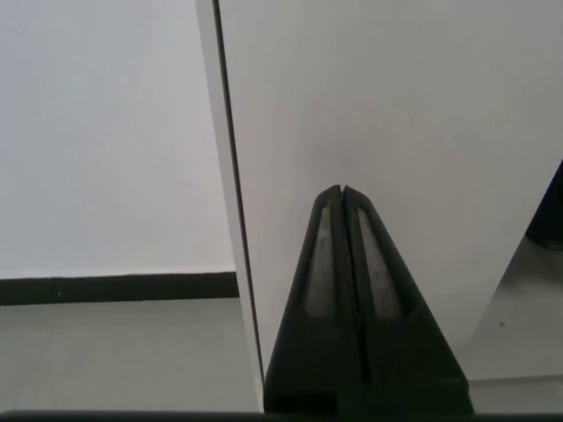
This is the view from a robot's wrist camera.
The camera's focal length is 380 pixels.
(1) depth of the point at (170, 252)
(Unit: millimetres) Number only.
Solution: 709
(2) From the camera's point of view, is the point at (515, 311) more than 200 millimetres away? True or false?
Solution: True
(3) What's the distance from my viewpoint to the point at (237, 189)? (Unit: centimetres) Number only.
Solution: 26.4
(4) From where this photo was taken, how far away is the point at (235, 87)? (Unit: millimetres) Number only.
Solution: 222
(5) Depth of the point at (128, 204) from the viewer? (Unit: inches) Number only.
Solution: 25.2
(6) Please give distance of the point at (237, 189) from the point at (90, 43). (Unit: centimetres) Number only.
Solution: 35.4
